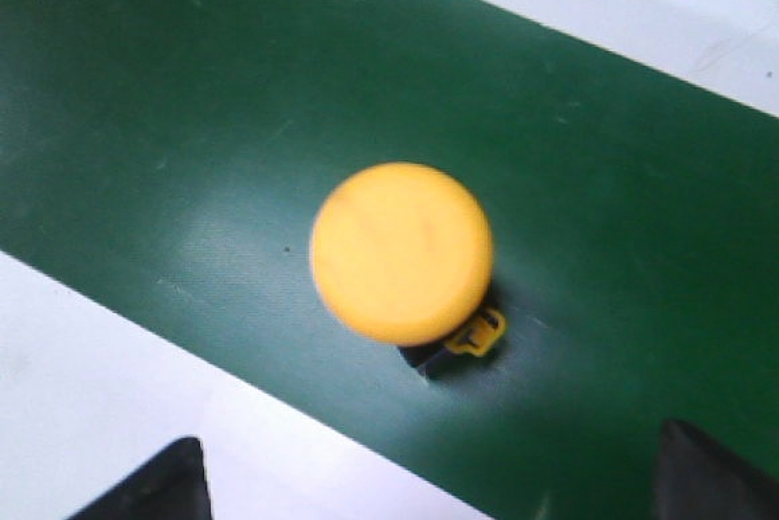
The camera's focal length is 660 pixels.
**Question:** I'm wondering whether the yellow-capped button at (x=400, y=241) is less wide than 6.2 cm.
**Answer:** Yep.

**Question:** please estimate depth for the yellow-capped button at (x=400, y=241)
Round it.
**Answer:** About 13 cm.

